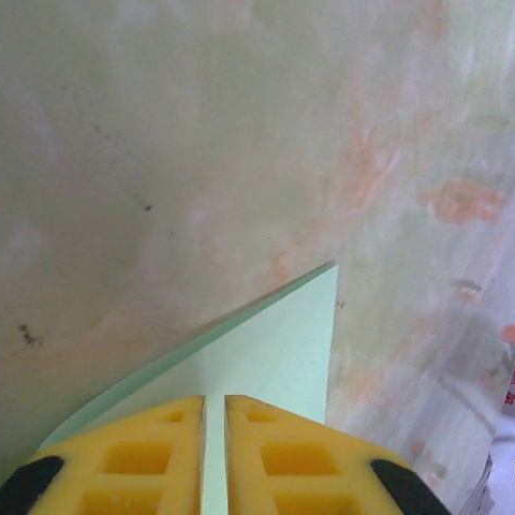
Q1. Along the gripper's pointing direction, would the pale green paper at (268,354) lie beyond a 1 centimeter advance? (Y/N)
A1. Y.

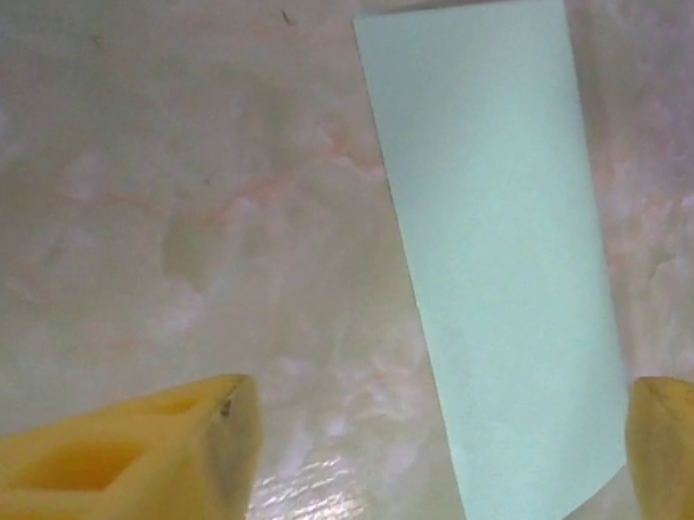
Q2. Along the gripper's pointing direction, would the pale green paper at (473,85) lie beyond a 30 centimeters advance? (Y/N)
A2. N.

